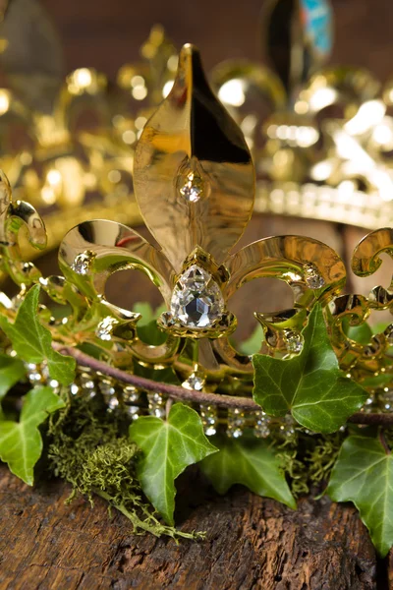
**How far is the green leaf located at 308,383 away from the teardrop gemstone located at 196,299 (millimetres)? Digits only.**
30

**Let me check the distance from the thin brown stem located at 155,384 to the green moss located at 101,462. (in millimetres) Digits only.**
21

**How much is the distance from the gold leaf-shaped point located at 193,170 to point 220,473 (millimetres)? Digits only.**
69

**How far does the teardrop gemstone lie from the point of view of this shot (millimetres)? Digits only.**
239

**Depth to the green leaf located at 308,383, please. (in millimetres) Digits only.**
241

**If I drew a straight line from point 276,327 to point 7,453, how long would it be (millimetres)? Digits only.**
67

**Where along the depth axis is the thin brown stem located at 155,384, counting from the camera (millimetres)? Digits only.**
252

